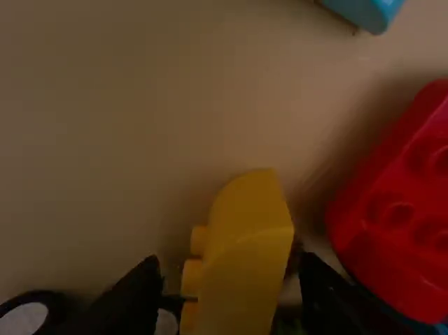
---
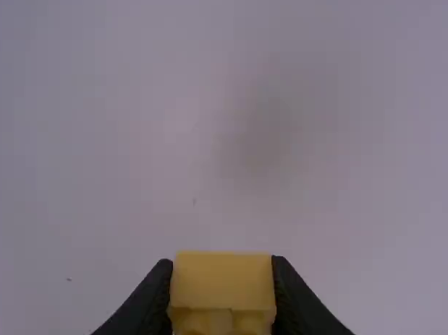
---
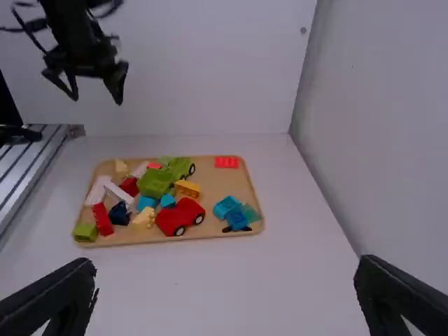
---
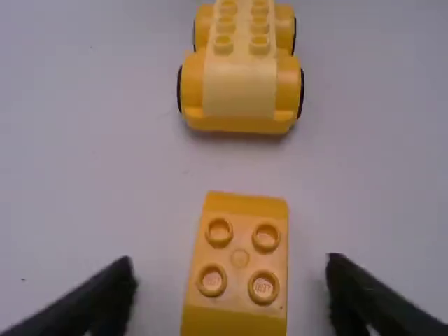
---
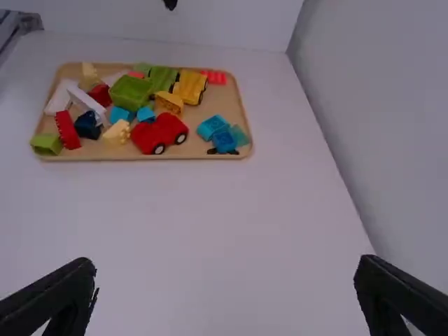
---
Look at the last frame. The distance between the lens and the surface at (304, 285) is 39 centimeters.
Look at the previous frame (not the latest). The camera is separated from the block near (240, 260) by 9 centimeters.
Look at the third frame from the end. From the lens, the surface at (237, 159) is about 75 centimeters away.
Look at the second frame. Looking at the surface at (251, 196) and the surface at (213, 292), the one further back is the surface at (251, 196).
